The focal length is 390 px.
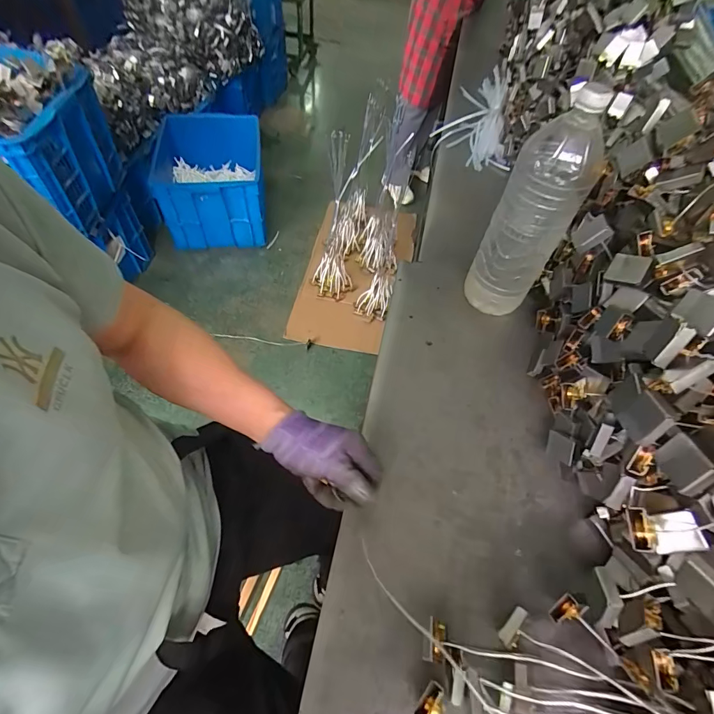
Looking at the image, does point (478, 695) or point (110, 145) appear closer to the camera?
point (478, 695)

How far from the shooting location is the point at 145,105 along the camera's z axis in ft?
5.257

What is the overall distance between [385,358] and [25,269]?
446 millimetres

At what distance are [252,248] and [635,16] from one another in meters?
1.438

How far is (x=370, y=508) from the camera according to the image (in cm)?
47.0

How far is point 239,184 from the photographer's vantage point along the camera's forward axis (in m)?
1.506

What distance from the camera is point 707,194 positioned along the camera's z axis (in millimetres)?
384

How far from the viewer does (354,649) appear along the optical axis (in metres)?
0.391

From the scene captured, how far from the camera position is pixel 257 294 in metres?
1.649

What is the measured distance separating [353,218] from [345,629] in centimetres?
168.1

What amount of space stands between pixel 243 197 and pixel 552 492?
1.512 metres

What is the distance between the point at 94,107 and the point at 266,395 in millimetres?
1376

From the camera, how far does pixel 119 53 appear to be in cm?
167.6

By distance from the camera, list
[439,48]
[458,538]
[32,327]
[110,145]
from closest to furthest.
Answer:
[32,327] < [458,538] < [110,145] < [439,48]

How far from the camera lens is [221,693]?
1.316 ft

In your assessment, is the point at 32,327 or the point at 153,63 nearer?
the point at 32,327

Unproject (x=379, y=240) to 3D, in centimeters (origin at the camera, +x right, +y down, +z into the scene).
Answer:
(9.3, -49.4, 166.3)

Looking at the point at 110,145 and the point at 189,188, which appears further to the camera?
the point at 189,188

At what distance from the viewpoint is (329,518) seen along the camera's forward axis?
1.671 feet

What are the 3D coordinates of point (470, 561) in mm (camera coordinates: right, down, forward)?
(127, 228, 439)

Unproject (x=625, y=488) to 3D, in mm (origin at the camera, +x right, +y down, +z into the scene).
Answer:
(234, 114, 341)

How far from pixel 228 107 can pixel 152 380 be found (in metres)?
1.970

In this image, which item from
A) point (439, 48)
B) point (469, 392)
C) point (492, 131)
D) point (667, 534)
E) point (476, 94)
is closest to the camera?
point (667, 534)
